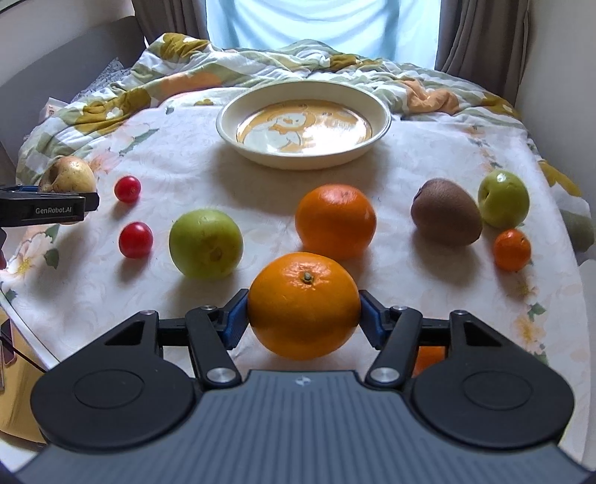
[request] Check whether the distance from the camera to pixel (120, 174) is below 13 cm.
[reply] No
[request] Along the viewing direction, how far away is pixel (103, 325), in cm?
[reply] 16.9 cm
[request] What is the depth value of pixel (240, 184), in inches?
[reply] 10.4 in
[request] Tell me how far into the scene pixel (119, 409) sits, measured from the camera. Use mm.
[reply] 38 mm
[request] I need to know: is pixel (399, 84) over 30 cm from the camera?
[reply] Yes
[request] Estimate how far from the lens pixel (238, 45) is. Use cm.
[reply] 136.9 cm
